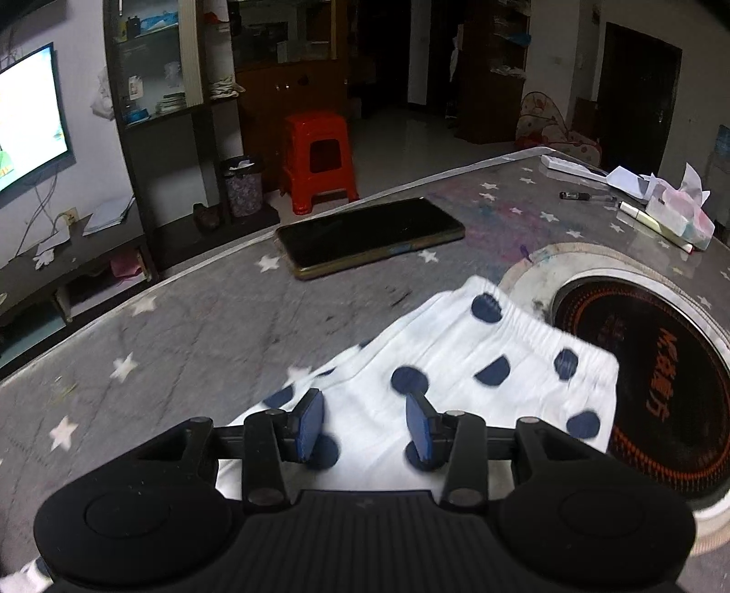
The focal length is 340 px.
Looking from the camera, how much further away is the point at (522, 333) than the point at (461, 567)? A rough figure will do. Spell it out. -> One hundred forty-six millimetres
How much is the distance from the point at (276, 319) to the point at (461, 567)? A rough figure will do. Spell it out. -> Two hundred one millimetres
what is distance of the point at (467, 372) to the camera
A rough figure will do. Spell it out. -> One hundred seventy-seven millimetres
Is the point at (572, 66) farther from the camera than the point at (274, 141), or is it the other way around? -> The point at (572, 66)
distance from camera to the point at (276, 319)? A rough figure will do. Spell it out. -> Two hundred twenty-three millimetres
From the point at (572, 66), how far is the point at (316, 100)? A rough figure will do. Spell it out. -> Two thousand nine hundred fifty-seven millimetres
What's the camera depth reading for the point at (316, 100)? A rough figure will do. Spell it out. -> One thousand seven hundred thirty-five millimetres
